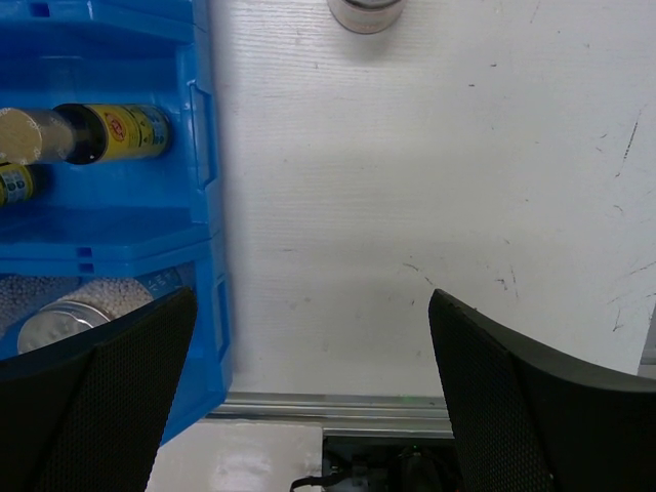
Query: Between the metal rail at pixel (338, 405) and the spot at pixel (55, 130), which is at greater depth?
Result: the metal rail at pixel (338, 405)
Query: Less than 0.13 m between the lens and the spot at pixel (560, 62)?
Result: nope
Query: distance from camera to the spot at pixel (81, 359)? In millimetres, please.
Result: It's 81 mm away.
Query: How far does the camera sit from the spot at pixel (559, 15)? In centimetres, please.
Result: The depth is 30.9 cm.
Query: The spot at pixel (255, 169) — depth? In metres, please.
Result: 0.352 m from the camera.
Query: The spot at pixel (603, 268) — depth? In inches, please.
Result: Roughly 14.5 in from the viewpoint.
